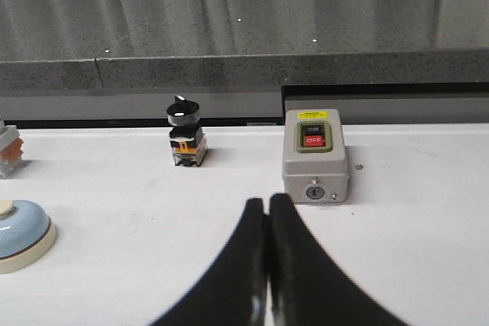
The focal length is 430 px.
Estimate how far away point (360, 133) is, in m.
0.510
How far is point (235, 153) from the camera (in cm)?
48.7
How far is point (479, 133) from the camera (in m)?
0.494
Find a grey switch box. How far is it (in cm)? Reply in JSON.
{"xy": [314, 156], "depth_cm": 38.2}
